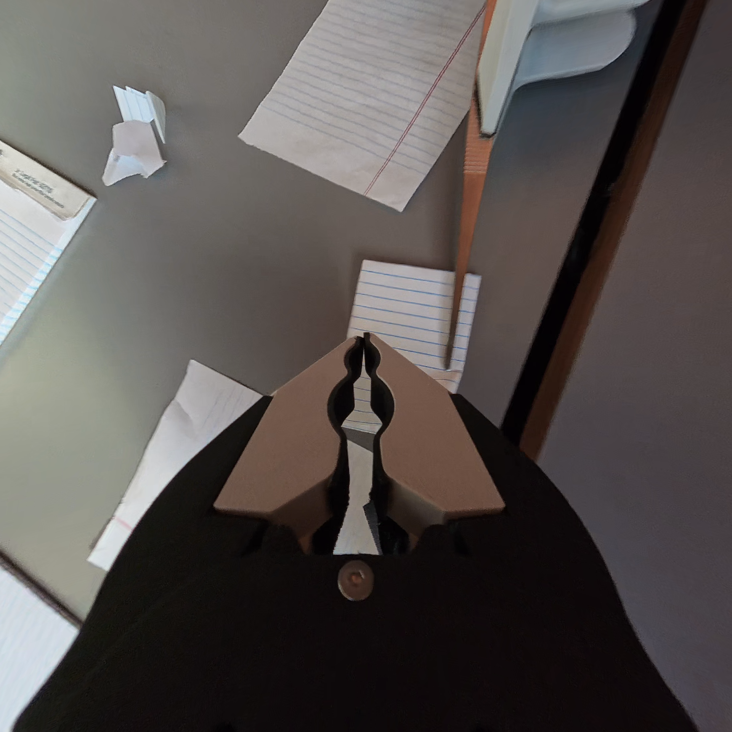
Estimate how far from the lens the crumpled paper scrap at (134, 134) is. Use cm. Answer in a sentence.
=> The estimated depth of the crumpled paper scrap at (134, 134) from the camera is 21.2 cm.
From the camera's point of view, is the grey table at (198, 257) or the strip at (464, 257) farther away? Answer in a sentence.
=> Ranking the strip at (464, 257) and the grey table at (198, 257) by depth, the farther comes out as the grey table.
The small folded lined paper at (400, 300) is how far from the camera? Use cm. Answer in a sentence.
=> The small folded lined paper at (400, 300) appears at a camera distance of 16.9 cm.
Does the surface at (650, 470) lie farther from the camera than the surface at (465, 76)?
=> No
